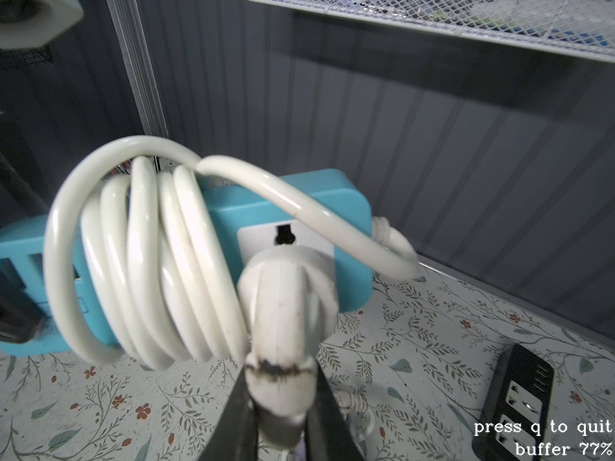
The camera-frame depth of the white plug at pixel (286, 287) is 71 mm.
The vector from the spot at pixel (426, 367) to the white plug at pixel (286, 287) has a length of 404 mm.
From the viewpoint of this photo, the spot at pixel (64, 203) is 76 mm away.
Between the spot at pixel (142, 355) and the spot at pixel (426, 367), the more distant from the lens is the spot at pixel (426, 367).
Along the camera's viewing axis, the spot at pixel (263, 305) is 70 mm out.
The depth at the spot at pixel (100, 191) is 83 mm.
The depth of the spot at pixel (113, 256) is 75 mm.
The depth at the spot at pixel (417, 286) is 489 mm.
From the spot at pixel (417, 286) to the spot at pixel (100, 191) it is 497 mm.
